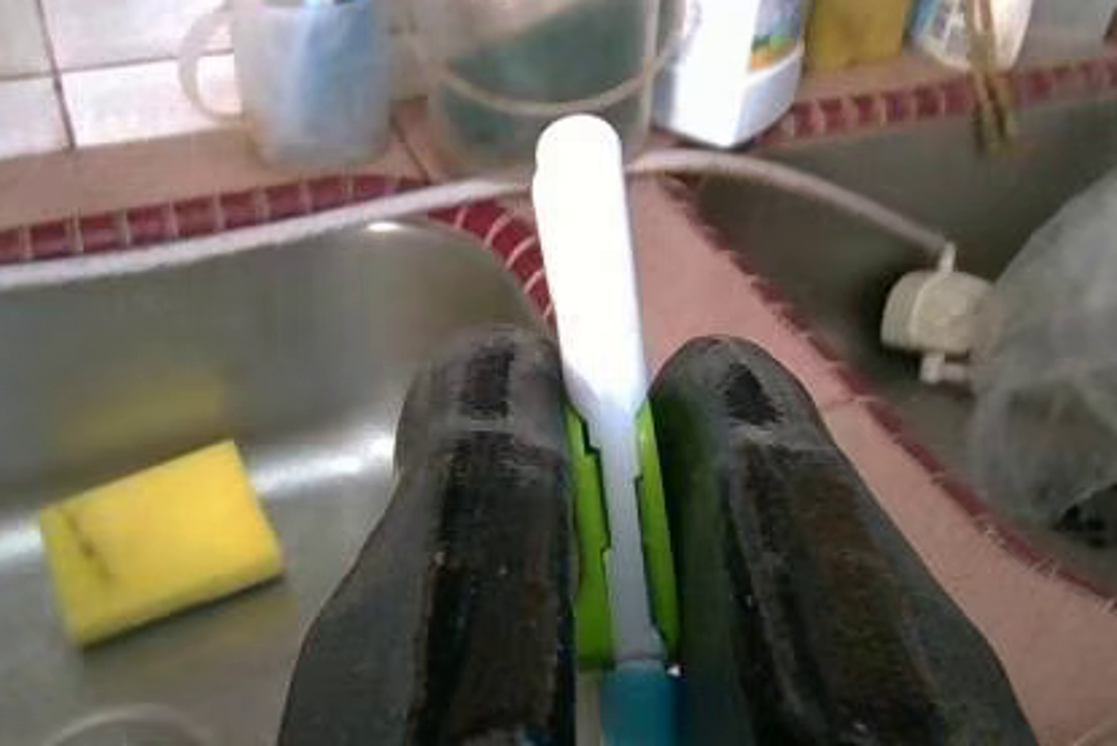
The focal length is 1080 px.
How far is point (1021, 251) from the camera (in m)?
0.66
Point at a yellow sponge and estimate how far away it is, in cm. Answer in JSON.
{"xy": [170, 537], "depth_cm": 48.1}
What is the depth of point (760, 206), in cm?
54.1
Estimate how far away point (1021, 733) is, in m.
0.06
